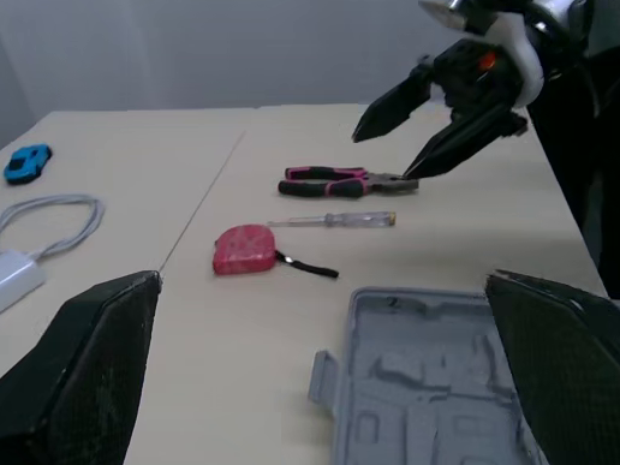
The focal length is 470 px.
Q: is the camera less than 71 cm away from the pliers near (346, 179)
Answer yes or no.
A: yes
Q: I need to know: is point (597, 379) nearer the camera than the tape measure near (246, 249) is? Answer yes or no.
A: yes
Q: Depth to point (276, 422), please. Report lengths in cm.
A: 31.2 cm
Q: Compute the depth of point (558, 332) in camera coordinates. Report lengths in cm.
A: 7.9 cm
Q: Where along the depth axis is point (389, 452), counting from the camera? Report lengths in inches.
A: 11.2 in
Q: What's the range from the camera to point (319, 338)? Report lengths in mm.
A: 368 mm
